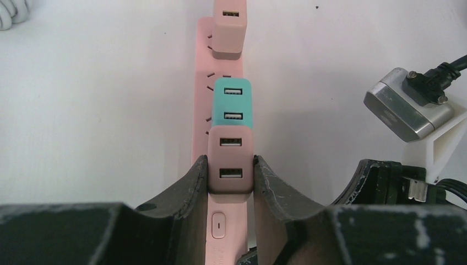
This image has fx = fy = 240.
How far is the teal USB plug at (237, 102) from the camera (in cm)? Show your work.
Physical size ~ 2.5 cm
Opposite edges: (213, 101), (252, 103)
Apparent size = sqrt((252 - 213)**2 + (103 - 101)**2) = 39 px
Depth = focal length * physical size / apparent size = 240 * 2.5 / 39 = 15.4 cm
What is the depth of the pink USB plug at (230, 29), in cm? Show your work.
Physical size ~ 2.5 cm
Opposite edges: (213, 28), (246, 30)
Apparent size = sqrt((246 - 213)**2 + (30 - 28)**2) = 33 px
Depth = focal length * physical size / apparent size = 240 * 2.5 / 33 = 18.2 cm
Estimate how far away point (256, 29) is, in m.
0.270
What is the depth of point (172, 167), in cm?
21.4
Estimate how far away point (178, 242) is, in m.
0.056
